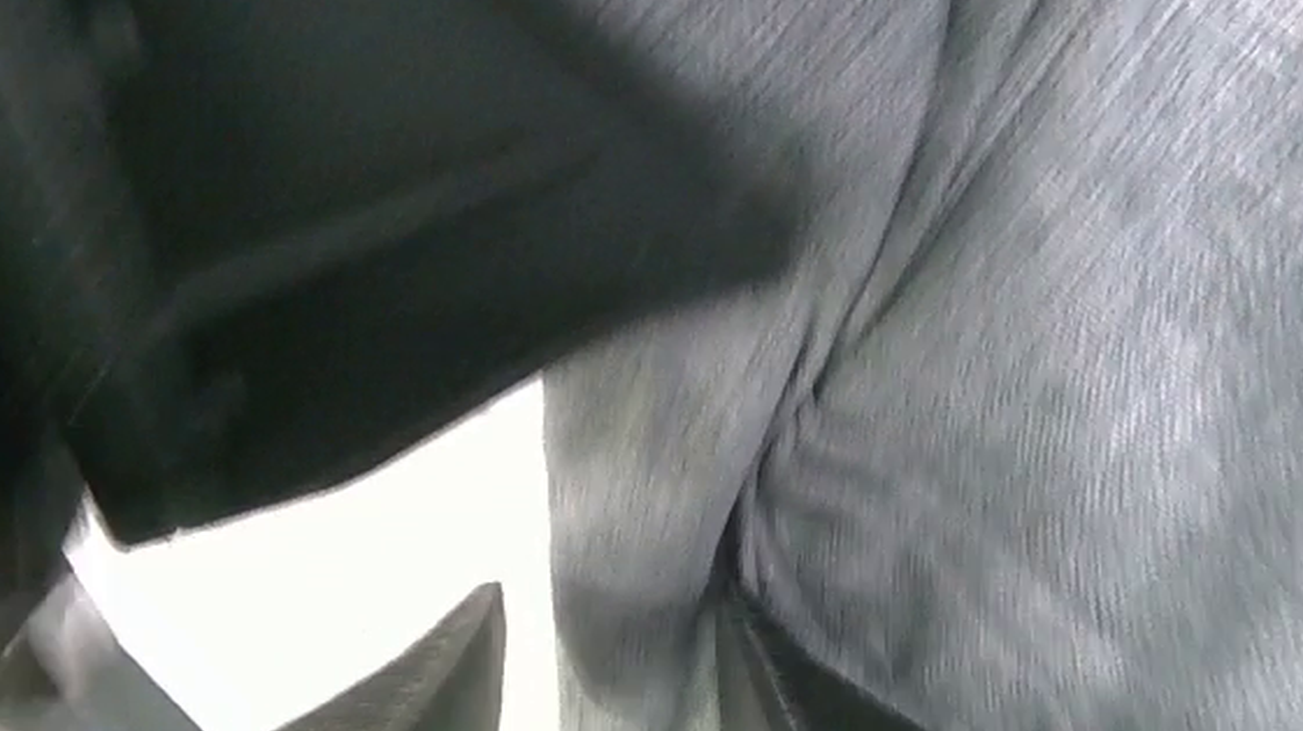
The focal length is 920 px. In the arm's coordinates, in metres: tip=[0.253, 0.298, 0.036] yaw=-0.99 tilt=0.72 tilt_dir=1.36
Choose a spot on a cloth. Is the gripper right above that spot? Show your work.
Cloth: at (1037, 446)
Going straight down, the gripper lands at: (616, 600)
Gap right in the image ≈ 0.058 m
Gap up in the image ≈ 0.030 m
Image right, in the arm's axes = (cos(yaw), sin(yaw)) = (cos(-0.99), sin(-0.99)) = (0.549, -0.836)
Image up, in the arm's axes = (-sin(yaw), cos(yaw)) = (0.836, 0.549)
Move = gap right · image right + gap up · image up = 0.058 · (0.549, -0.836) + 0.030 · (0.836, 0.549) = (0.057, -0.032) m
Target = tip + move = (0.253, 0.298) + (0.057, -0.032) = (0.310, 0.266) m
Length of the move = √(0.057² + (-0.032)²) = 0.065 m
Lined up (within 0.02 m)? 0.065 ≥ 0.02, so no
